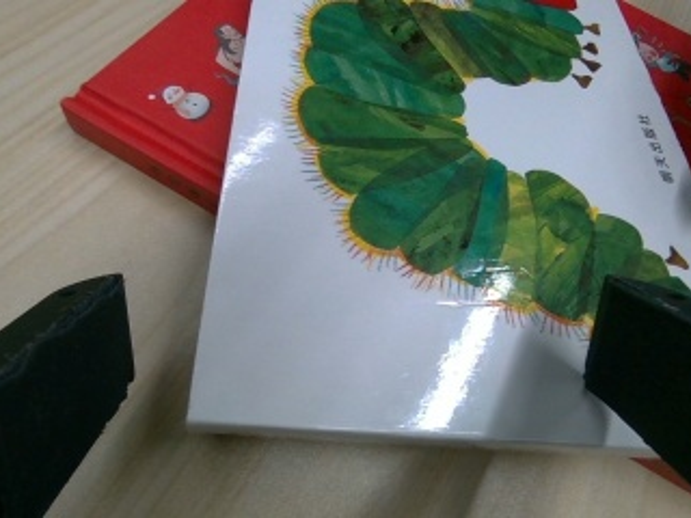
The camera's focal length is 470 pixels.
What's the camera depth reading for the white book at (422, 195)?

114 mm

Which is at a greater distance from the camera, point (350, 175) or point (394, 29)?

point (394, 29)

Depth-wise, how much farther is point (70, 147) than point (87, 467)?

30 mm

